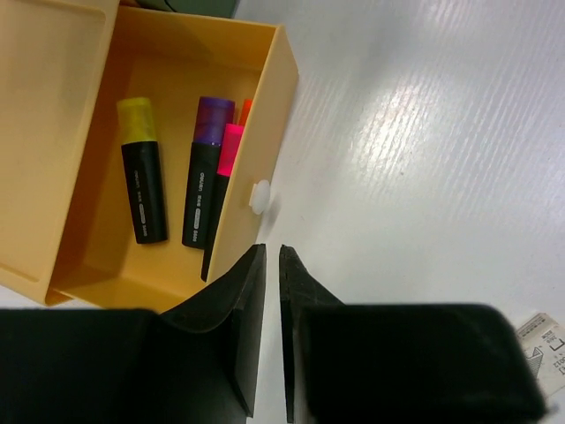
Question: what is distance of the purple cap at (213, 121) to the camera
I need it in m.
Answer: Roughly 0.236 m from the viewpoint.

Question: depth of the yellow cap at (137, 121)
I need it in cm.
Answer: 25.3 cm from the camera.

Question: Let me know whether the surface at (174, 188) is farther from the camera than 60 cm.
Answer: no

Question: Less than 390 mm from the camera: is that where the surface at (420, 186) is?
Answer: yes

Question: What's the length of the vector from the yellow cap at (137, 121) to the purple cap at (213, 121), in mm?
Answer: 62 mm or so.

